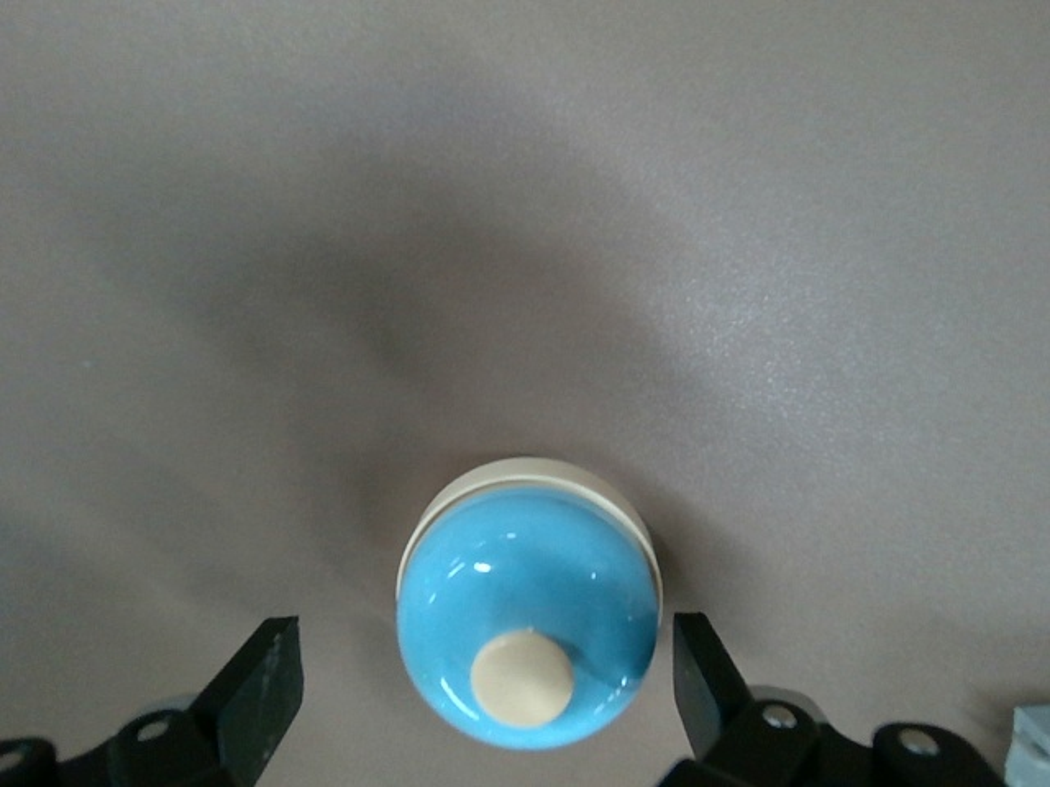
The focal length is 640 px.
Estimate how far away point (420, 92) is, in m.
0.139
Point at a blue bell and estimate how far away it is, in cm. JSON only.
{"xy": [529, 599], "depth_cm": 12.1}
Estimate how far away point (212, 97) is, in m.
0.142
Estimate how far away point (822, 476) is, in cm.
15.0
